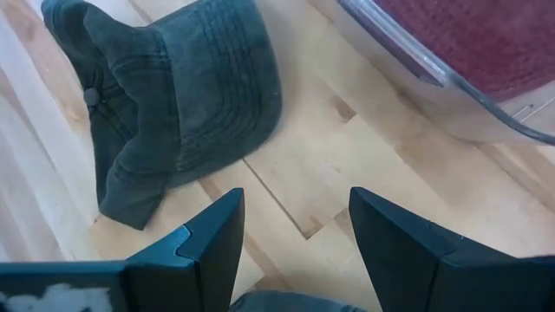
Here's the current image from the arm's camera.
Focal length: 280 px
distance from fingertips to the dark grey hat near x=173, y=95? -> roughly 13.1 centimeters
